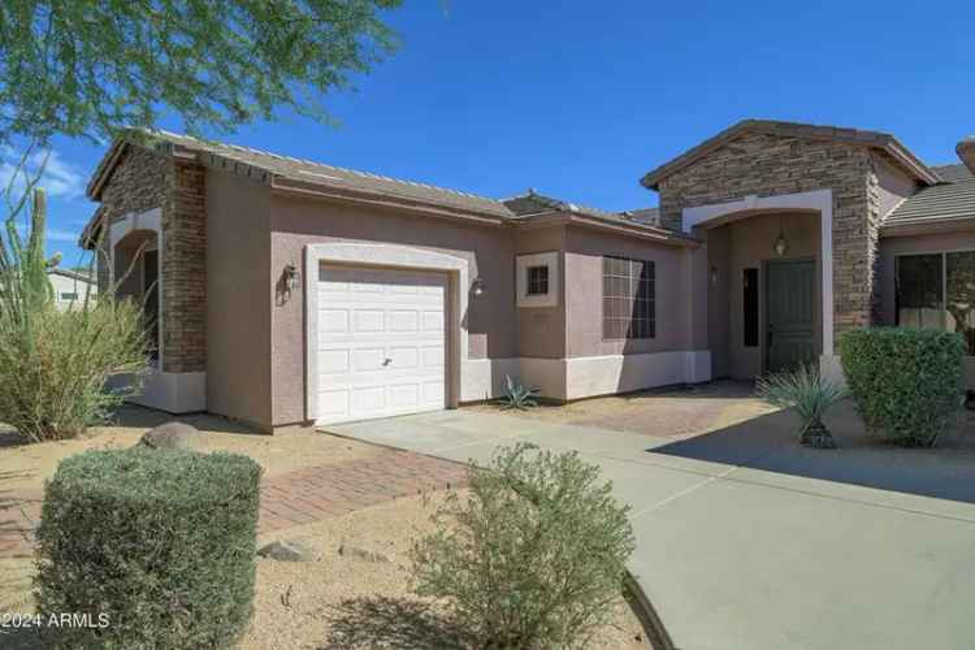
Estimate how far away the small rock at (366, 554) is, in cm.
424.6
